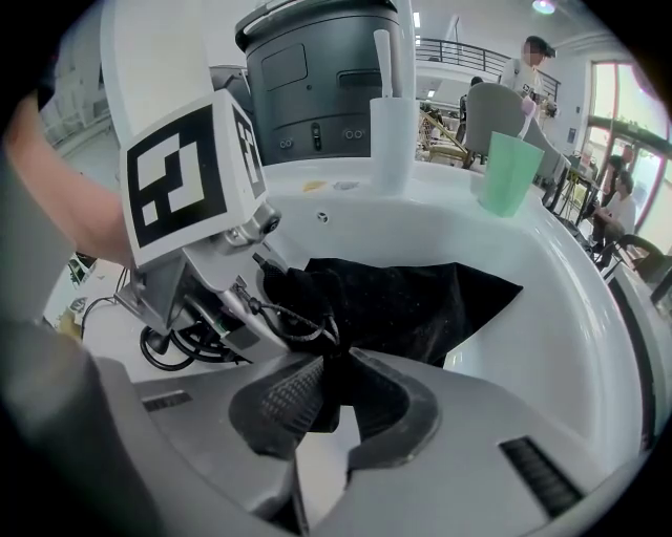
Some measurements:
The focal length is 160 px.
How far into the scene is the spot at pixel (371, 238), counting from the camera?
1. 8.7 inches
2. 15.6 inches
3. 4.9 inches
1. 8.7 inches
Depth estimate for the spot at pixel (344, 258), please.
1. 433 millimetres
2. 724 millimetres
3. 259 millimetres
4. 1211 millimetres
3. 259 millimetres
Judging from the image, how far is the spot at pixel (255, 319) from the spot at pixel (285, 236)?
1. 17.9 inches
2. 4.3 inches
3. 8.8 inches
3. 8.8 inches
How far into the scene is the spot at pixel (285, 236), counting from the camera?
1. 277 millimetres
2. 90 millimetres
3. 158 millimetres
1. 277 millimetres
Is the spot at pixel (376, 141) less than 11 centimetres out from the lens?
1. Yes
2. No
2. No
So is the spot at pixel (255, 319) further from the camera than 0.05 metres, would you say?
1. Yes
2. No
1. Yes
